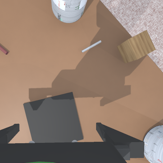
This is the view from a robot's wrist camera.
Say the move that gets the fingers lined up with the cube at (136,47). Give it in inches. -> right by 4.6, up by 4.3
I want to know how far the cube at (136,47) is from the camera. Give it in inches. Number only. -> 6.8
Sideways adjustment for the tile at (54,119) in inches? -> left by 0.4
